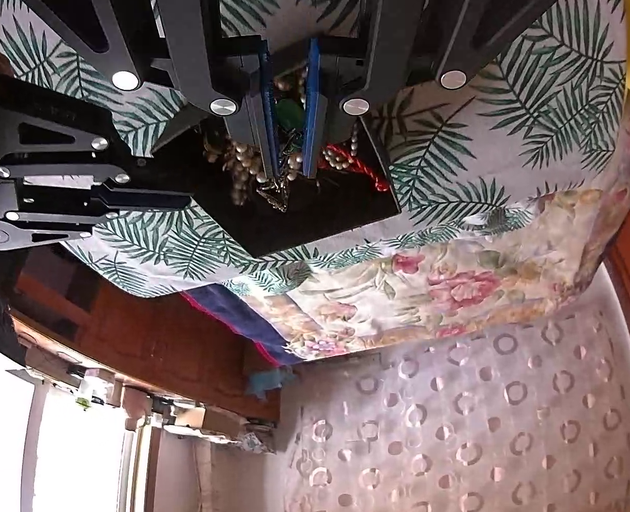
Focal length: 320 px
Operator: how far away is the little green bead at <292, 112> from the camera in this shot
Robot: 191 millimetres
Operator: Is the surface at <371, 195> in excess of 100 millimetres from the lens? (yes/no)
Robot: yes
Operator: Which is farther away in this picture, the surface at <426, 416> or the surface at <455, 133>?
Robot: the surface at <426, 416>
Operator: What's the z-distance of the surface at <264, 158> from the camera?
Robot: 105 millimetres
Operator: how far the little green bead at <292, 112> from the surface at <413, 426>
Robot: 1950 millimetres
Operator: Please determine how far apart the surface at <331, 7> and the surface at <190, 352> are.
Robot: 1660 millimetres
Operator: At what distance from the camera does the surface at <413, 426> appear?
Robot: 1657 millimetres
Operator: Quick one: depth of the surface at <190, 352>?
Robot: 1522 millimetres
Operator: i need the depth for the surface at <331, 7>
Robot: 152 millimetres
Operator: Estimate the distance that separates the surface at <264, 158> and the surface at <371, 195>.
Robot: 141 millimetres
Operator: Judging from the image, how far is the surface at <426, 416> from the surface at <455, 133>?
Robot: 1875 millimetres
